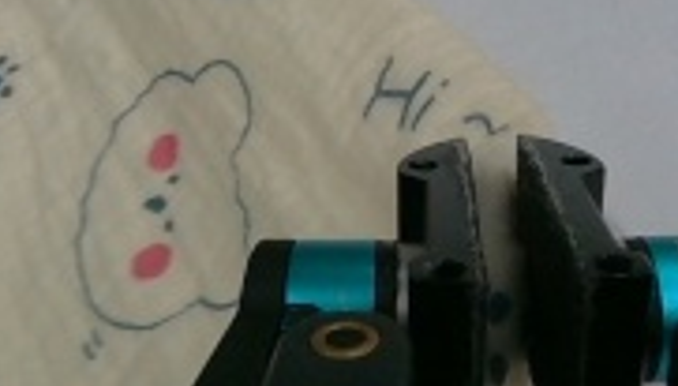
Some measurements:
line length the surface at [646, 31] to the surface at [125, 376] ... 13 centimetres
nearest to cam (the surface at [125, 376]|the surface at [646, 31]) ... the surface at [125, 376]
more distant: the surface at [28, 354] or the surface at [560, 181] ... the surface at [28, 354]
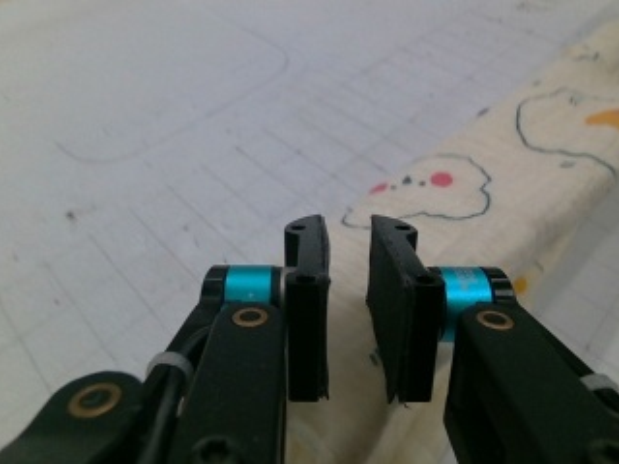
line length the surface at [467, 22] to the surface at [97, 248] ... 28 centimetres
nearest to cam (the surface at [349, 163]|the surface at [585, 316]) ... the surface at [585, 316]
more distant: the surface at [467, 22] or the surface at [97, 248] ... the surface at [467, 22]
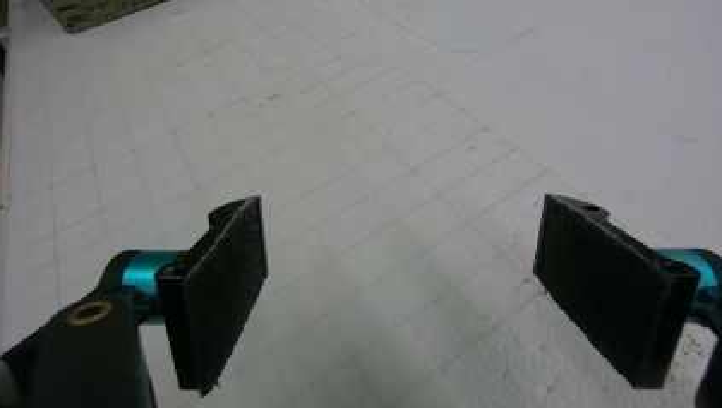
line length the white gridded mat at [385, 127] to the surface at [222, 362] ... 15 centimetres
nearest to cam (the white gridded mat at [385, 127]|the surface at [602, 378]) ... the surface at [602, 378]
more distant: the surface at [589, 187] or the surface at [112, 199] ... the surface at [112, 199]
